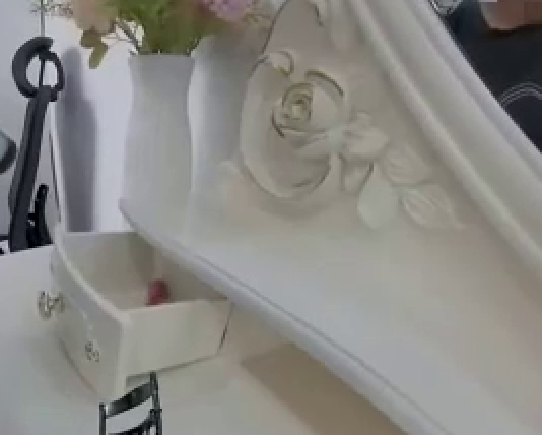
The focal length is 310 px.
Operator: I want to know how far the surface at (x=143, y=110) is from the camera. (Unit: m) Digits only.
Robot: 0.343
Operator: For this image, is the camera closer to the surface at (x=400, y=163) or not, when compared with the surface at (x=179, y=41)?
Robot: Yes.
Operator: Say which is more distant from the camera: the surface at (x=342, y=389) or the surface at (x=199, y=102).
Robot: surface at (x=199, y=102)
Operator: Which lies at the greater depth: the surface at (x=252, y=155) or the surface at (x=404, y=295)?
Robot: surface at (x=252, y=155)
